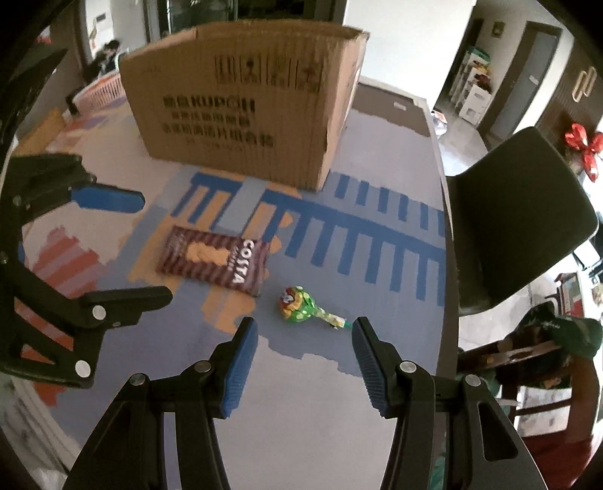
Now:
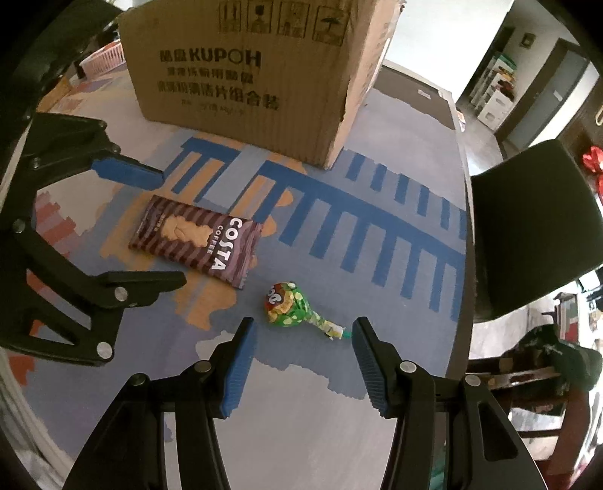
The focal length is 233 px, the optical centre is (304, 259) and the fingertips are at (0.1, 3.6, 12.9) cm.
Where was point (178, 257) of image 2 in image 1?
[203, 276]
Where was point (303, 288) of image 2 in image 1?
[308, 290]
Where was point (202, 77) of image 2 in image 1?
[204, 121]
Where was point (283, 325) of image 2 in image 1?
[296, 319]
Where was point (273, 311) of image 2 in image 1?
[287, 308]
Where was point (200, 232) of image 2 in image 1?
[220, 254]
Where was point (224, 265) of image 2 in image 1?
[243, 279]
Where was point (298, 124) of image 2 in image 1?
[290, 158]
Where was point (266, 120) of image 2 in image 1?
[263, 155]
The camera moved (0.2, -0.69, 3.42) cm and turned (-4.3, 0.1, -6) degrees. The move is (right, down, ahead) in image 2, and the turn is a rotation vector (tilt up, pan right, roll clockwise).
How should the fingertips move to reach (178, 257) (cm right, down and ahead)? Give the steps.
Match in image 1: (203, 276)
Lens distortion: too large to triangulate
Depth by eye ≈ 12.9 cm
Right of the camera ≈ -7.8 cm
Down from the camera ≈ -0.1 cm
Offset = (right, down, depth) − fingertips = (-7.8, -0.1, 12.9) − (0.1, 3.6, 12.9) = (-7.9, -3.7, 0.0) cm
If I closed now, would that point be between the fingertips? no
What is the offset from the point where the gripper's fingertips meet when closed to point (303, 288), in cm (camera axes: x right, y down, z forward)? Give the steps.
Match in image 1: (308, 290)
Lens distortion: small
With the camera's turn undone = (308, 290) rotated by (4.3, -0.1, 6) degrees = (305, 273)
Disparity in y = 273 − 288 = -15 px
Pixels from centre = 273 − 259 = 14 px
Depth = (focal length × move down − pixels from centre × move ahead) ÷ disparity = (233 × (-0.69) − 14 × 3.42) ÷ (-15) = (-160.77 − 47.88) ÷ (-15) = -208.65 ÷ (-15) = 13.9 cm
Right of the camera = (x − centre x) × depth ÷ focal length = (303 − 304) × 13.9 ÷ 233 = -0.1 cm
Down from the camera = (y − centre y) × depth ÷ focal length = (288 − 259) × 13.9 ÷ 233 = 1.7 cm
Offset = (right, down, depth) − fingertips = (-0.1, 1.7, 13.9) − (0.1, 3.6, 12.9) = (-0.2, -1.9, 1.0) cm
If I closed now, would that point be between the fingertips? maybe
